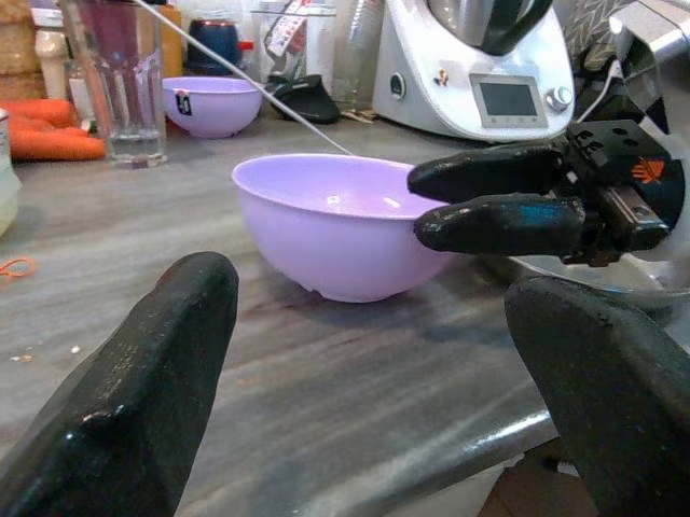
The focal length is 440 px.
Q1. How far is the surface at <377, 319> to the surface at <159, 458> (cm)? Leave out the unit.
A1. 18.8

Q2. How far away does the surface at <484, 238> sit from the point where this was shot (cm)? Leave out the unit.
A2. 18.4

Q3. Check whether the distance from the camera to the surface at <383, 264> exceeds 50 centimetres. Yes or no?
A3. no

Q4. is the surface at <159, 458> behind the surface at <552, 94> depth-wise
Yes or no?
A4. no

